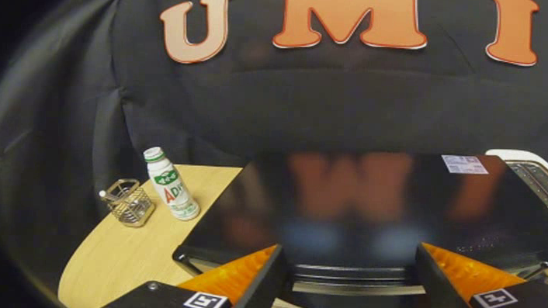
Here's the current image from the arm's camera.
point-to-point distance the black toaster oven located at column 383, row 209–the green label located at column 171, row 184:
0.423 meters
the spot at pixel column 228, row 108 camera depth:
0.774 meters
farther from camera (the black toaster oven located at column 383, row 209 vs the spot at pixel column 320, row 60):
The spot at pixel column 320, row 60
proximity winner the spot at pixel column 244, row 293 vs the green label located at column 171, row 184:
The spot at pixel column 244, row 293
